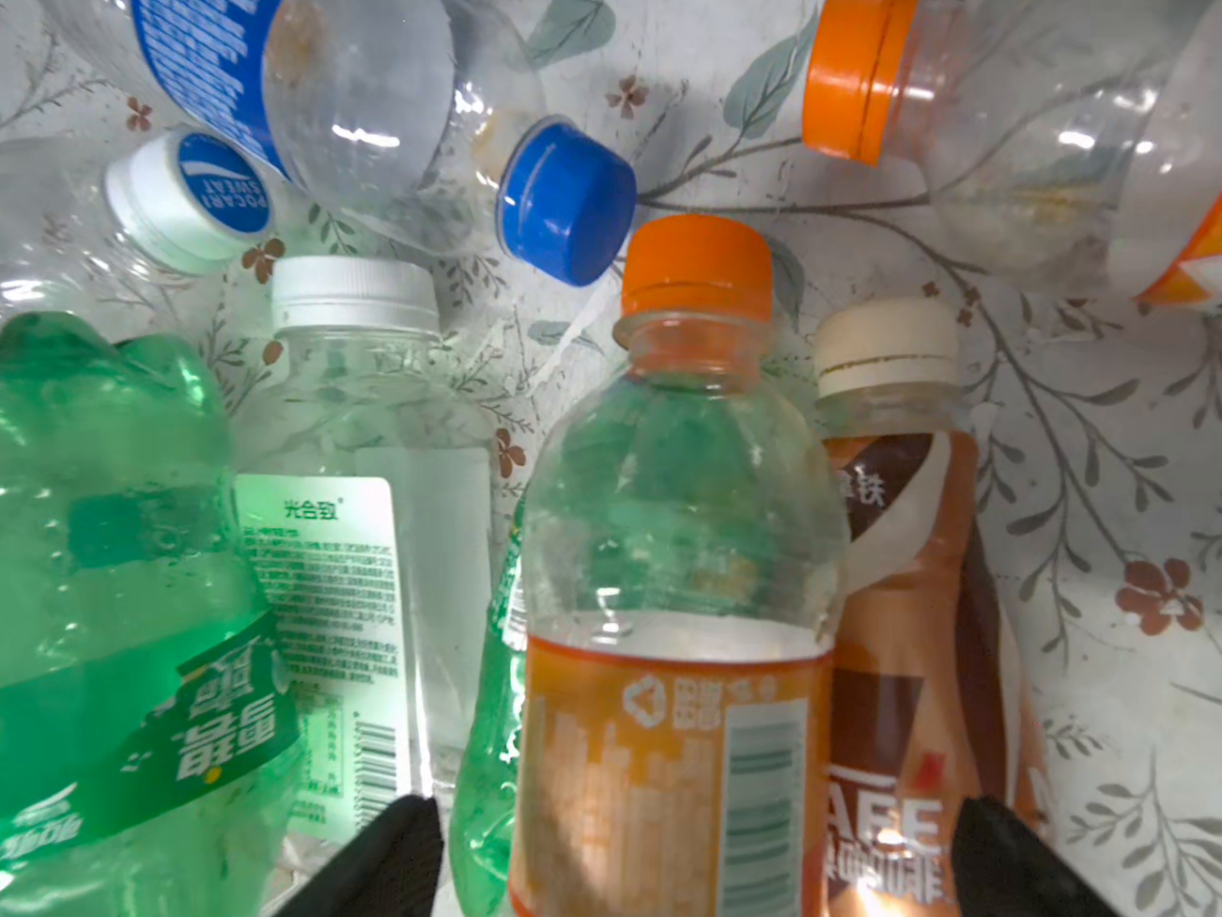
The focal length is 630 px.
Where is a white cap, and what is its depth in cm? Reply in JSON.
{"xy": [884, 341], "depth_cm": 13.4}
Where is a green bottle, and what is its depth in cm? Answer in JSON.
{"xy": [32, 467], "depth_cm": 12.5}
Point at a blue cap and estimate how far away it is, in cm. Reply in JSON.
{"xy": [571, 181], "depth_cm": 13.7}
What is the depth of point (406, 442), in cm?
16.2
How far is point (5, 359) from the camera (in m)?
0.13
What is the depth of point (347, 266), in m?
0.16
